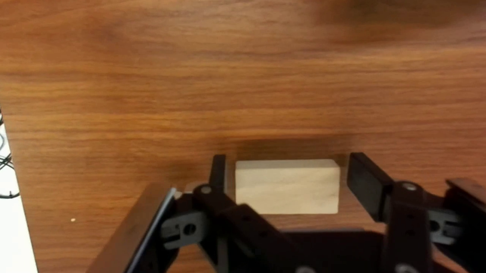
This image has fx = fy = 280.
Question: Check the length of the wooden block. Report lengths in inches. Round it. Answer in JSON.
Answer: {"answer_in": 2}

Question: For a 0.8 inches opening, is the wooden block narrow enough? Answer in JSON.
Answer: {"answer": false}

